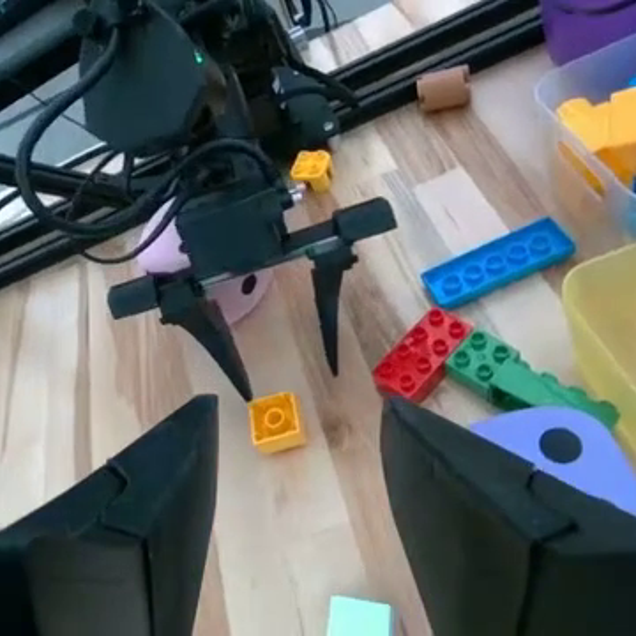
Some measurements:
> Is the blue block at (536, 246)'s pixel x-coordinate greater than half the image width?
yes
> To keep a tool well away from the red block at (410, 370), on which side of the small yellow block at (276, 424) should it wait, left or right in the image?
left
> Split the photo with one vertical cut so the pink die at (237, 294) and the blue block at (536, 246) land in different parts: is the blue block at (536, 246) in the right or left part?
right
